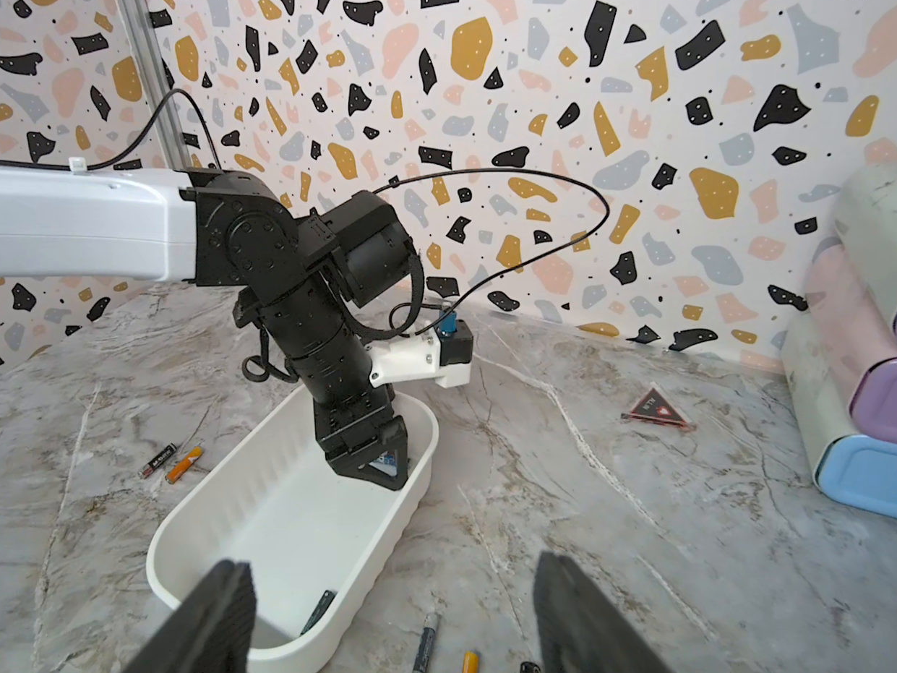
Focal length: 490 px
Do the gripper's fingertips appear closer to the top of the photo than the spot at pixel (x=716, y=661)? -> yes
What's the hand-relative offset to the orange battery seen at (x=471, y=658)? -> right 5.1 cm, then down 27.3 cm, then forward 14.1 cm
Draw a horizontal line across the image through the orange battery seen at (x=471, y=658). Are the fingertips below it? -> no
